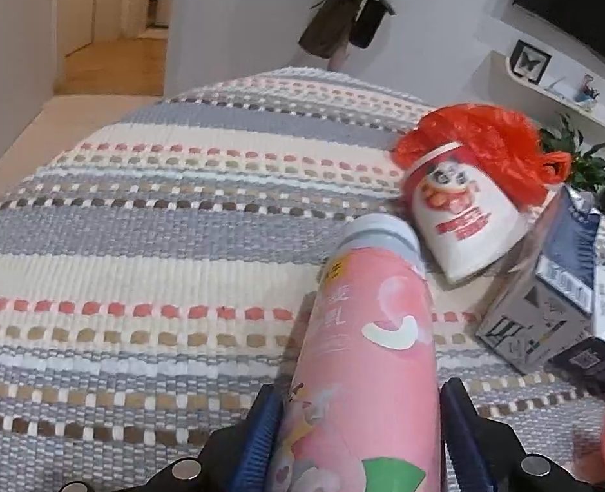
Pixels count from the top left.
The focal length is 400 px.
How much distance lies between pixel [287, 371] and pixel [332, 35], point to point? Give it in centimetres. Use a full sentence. The 3D distance between pixel [287, 371] and pixel [332, 35] comes to 127.6 cm.
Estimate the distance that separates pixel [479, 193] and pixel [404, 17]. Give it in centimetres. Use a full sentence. The distance of pixel [479, 193] from pixel [404, 17] is about 151.4 cm.
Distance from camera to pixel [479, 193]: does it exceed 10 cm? Yes.
